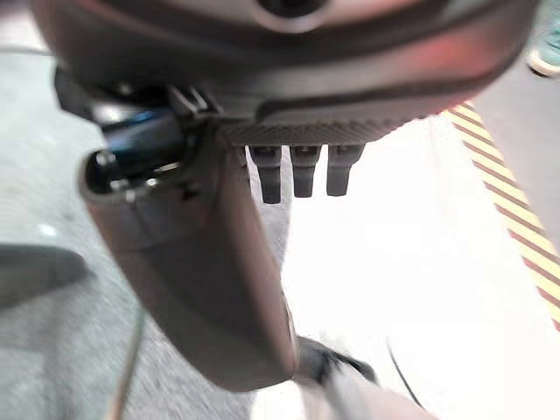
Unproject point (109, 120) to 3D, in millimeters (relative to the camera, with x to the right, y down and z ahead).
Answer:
(-30, -17, 47)

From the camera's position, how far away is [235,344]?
2.60 inches

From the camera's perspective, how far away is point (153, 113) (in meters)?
0.047

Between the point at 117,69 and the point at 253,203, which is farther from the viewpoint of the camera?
the point at 253,203

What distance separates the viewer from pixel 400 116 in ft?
0.187

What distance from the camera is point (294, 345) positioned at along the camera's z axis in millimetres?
92

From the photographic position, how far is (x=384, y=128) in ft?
0.208

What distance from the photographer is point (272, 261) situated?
0.255 ft

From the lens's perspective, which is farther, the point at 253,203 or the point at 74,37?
the point at 253,203

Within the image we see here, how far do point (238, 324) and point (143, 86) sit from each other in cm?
5.4

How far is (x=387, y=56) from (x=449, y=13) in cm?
1.0

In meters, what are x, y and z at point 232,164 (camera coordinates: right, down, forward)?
(-0.009, -0.011, 0.056)

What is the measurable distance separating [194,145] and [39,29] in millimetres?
30

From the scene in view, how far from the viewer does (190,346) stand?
2.53 inches

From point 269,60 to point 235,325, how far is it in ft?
0.183

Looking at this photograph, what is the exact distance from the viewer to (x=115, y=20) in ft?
0.122

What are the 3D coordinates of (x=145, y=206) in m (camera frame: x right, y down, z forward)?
(-0.022, -0.002, 0.044)

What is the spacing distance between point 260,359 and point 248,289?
25mm

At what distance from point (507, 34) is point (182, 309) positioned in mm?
79

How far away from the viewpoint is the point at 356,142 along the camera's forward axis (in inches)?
2.84
